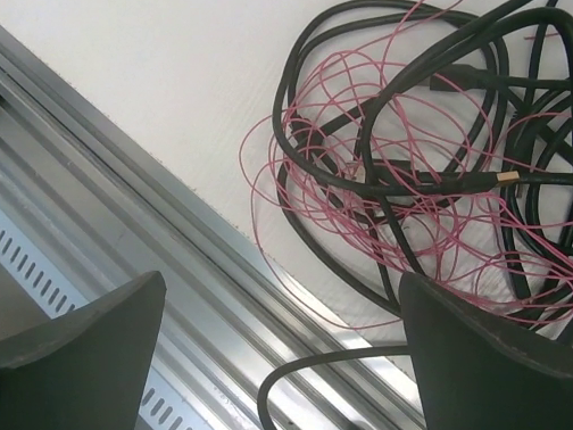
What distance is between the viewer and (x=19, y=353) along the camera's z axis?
78 millimetres

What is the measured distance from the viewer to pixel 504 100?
0.27 metres

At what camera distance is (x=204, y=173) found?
13.22 inches

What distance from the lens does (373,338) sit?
11.64 inches

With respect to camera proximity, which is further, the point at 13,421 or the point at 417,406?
the point at 417,406

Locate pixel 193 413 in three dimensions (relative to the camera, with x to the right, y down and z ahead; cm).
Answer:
(-7.0, 15.0, 32.6)

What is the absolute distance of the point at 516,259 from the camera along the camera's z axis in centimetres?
25.3

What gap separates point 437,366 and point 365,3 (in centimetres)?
26.3

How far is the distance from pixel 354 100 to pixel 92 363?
0.26 metres

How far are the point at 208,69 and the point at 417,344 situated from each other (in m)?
0.27

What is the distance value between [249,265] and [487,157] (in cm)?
17.4

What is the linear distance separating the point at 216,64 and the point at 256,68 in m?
0.03

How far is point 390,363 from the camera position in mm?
293

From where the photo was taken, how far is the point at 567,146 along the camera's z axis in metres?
0.26

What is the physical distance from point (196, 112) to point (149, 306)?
0.767ft

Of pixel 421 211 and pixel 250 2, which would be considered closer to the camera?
pixel 421 211

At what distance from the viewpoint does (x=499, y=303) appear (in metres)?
0.27

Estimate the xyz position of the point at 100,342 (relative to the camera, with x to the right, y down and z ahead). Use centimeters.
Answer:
(-4.2, 2.9, 9.8)

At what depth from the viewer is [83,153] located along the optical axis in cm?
36.8

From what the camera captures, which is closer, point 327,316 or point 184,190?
point 327,316

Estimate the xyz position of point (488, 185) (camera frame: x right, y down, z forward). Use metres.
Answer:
(0.108, -0.016, 0.235)

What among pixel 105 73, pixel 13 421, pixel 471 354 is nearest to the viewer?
pixel 13 421

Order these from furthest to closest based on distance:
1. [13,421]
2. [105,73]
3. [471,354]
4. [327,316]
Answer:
1. [105,73]
2. [327,316]
3. [471,354]
4. [13,421]
